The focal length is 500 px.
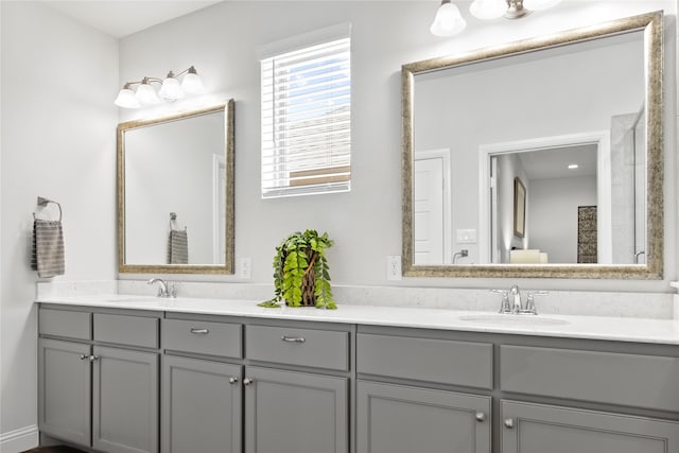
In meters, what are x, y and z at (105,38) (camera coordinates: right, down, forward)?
(-1.59, -1.28, 3.39)

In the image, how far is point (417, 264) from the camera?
2.36m

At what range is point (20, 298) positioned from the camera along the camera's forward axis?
2.84 meters

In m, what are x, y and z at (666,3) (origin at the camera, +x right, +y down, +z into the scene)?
(1.27, -0.86, 1.93)

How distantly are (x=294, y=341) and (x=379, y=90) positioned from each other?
1292mm

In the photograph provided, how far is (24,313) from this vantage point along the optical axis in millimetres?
2855

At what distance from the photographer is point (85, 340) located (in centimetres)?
269

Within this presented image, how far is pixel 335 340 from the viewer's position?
1938 millimetres

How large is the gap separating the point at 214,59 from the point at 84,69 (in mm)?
924

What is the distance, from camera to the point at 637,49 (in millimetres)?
1957

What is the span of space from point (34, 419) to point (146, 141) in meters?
1.80

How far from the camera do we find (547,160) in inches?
82.7

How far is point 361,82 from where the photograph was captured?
2543 millimetres

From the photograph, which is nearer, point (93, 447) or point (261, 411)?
point (261, 411)

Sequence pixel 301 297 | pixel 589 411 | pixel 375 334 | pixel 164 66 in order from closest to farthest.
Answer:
pixel 589 411, pixel 375 334, pixel 301 297, pixel 164 66

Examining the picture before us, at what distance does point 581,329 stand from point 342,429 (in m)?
0.93

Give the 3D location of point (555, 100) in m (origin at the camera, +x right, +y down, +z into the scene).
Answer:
(0.90, -0.53, 2.09)

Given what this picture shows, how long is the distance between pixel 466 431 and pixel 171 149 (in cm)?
245

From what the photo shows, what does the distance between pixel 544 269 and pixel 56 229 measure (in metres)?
2.67

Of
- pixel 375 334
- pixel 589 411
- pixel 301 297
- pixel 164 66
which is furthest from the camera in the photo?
pixel 164 66

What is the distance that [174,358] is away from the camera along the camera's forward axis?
236 cm

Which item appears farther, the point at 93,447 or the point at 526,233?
the point at 93,447

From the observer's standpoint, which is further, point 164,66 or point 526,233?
point 164,66
